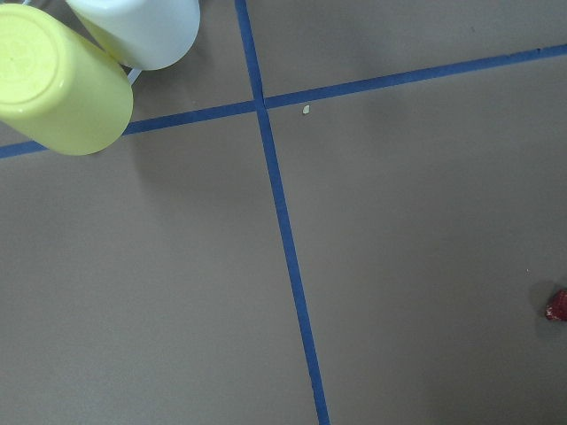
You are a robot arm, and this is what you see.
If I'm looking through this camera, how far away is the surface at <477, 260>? about 14.9 inches
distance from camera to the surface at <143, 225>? about 14.0 inches
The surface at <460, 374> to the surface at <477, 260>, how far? about 4.2 inches
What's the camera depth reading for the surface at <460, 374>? about 15.0 inches
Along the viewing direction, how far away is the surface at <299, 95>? about 14.3 inches
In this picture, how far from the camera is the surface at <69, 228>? about 13.8 inches
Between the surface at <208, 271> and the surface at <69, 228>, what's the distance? about 4.8 inches
